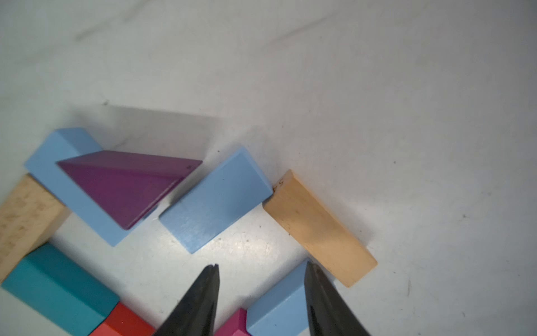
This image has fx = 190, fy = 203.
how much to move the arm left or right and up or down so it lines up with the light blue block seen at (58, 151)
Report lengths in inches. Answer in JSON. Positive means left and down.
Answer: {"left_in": 4.1, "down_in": -2.1}
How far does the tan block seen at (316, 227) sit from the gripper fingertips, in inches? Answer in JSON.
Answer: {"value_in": 1.5}
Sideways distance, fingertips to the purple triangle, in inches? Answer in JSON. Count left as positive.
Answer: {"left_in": 2.5}
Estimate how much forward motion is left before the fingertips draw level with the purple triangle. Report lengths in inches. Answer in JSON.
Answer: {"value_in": 0.3}
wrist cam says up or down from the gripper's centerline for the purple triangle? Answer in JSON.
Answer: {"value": "up"}
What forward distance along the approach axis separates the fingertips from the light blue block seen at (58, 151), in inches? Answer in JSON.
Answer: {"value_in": 1.0}
